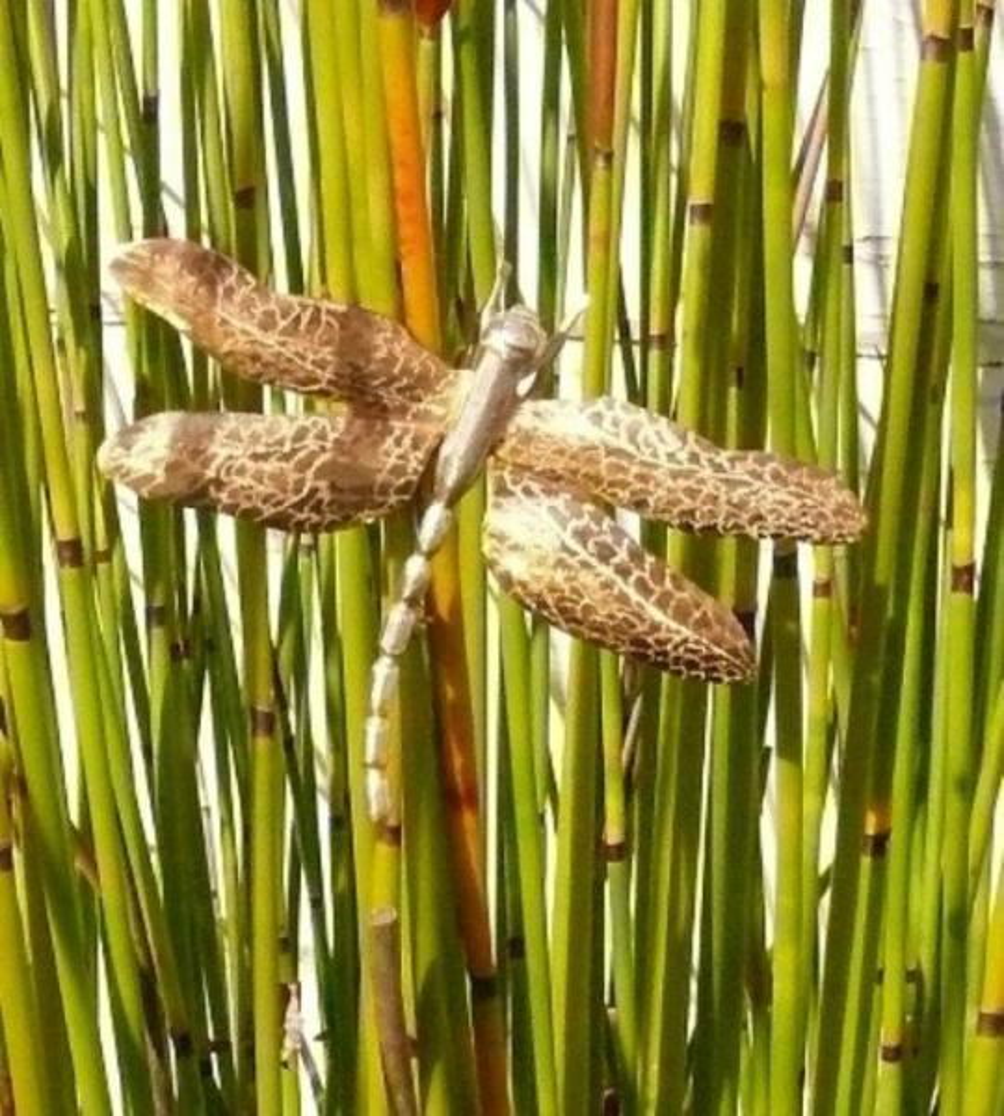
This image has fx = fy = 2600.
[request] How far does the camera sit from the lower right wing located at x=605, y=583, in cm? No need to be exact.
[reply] I'd estimate 60 cm.
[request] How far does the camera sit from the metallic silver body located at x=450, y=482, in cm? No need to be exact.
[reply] I'd estimate 61 cm.
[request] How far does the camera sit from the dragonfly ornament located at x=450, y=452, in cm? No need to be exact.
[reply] I'd estimate 61 cm.
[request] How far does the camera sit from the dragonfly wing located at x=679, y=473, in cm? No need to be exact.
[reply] I'd estimate 61 cm.
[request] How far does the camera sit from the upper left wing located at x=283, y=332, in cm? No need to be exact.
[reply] I'd estimate 61 cm.
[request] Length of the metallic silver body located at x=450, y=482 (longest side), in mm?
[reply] It measures roughly 123 mm.
